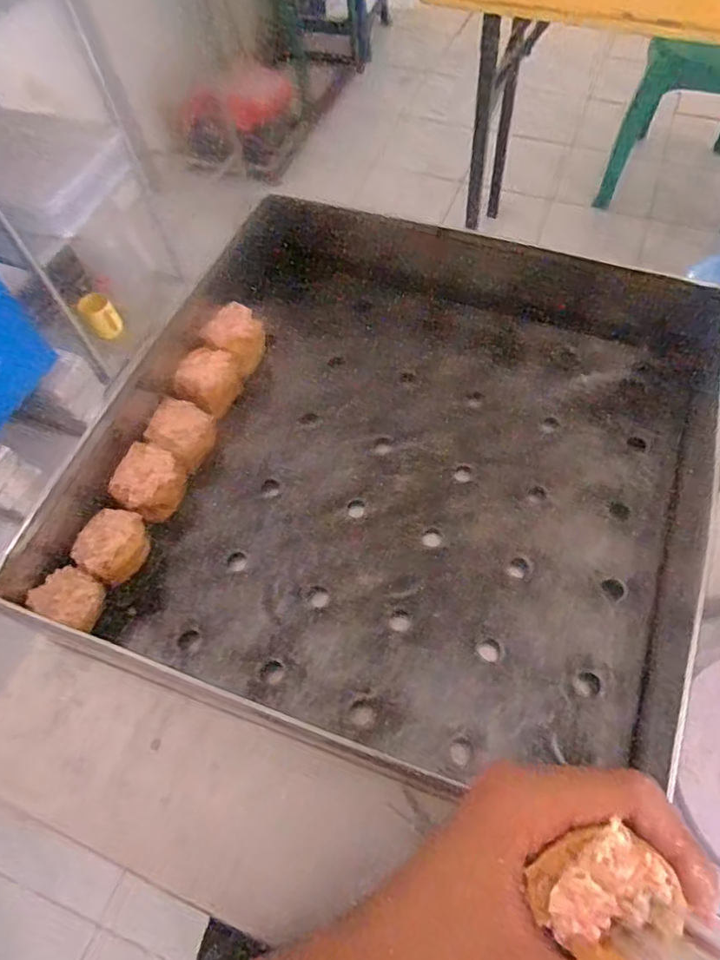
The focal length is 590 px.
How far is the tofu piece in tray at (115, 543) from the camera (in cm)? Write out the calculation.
Endpoints: (137, 513), (94, 578)
True span ≈ 5.5 cm
Apparent span = sqrt((137 - 94)^2 + (578 - 513)^2) = 78 px
Distance = focal length * true span / apparent span = 590 * 5.5 / 78 = 41.6 cm
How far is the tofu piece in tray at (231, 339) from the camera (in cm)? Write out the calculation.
Endpoints: (211, 316), (262, 360)
True span ≈ 5.7 cm
Apparent span = sqrt((262 - 211)^2 + (360 - 316)^2) = 67 px
Distance = focal length * true span / apparent span = 590 * 5.7 / 67 = 50.2 cm
